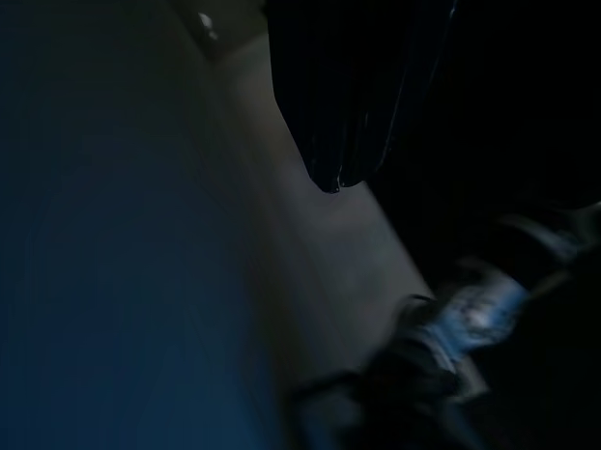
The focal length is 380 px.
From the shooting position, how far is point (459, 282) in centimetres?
32.1

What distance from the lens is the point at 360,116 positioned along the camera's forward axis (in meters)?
0.08

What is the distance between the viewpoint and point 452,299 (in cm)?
31.0

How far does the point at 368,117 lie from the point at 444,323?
26.7cm

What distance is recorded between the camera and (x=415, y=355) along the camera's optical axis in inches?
11.13

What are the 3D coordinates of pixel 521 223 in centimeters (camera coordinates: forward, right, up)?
(32.2, 18.6, 0.1)

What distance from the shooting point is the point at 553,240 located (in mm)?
304

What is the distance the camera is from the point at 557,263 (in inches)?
11.91

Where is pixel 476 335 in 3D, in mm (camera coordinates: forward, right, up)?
(300, 139, -88)

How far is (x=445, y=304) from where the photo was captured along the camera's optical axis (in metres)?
0.31

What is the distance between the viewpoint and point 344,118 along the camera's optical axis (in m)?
0.08

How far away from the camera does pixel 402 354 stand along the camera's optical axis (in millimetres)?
284

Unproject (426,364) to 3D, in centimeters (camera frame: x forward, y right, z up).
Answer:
(27.9, 9.3, -10.3)
